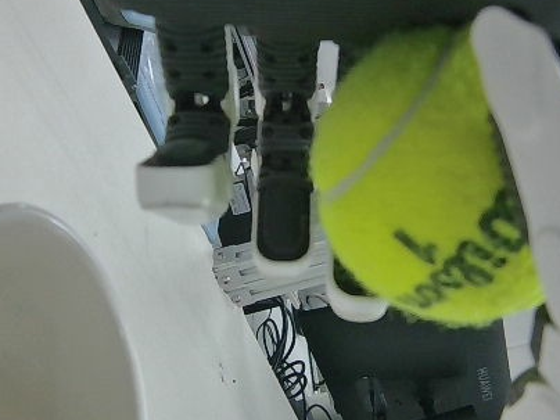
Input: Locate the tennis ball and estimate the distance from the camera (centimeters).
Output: 427,180, 10.0 cm
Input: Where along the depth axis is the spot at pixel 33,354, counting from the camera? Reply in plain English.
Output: I'd estimate 24.0 cm.
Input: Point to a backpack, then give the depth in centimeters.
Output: The camera can't see the backpack from here.
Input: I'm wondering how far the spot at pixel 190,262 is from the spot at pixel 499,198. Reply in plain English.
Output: It comes to 52.7 cm.
